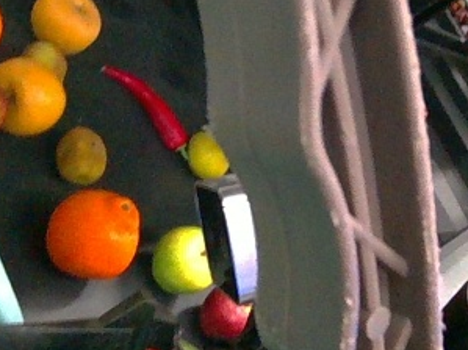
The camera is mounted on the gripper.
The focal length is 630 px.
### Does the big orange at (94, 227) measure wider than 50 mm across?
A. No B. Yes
B

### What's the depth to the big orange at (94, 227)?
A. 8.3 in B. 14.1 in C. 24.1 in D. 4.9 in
C

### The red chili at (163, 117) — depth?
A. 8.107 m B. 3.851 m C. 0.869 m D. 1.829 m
C

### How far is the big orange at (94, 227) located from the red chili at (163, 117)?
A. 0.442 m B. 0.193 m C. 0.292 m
C

